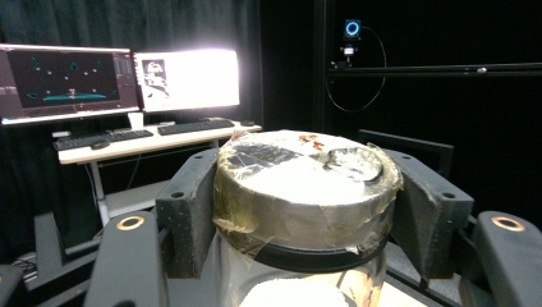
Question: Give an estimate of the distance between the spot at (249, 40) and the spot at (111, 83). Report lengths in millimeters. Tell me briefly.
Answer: The spot at (111, 83) lies at a distance from the spot at (249, 40) of about 1094 millimeters.

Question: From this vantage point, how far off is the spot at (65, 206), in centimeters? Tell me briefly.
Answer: Looking through the camera, the spot at (65, 206) is about 188.8 centimeters away.

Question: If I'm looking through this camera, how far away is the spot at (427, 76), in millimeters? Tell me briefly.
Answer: The range from the camera to the spot at (427, 76) is 986 millimeters.

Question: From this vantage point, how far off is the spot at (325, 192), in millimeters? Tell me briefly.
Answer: Along the camera's viewing axis, the spot at (325, 192) is 73 millimeters out.

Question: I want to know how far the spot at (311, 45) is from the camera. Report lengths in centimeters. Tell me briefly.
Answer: The spot at (311, 45) appears at a camera distance of 131.8 centimeters.

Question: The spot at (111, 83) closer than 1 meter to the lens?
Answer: no

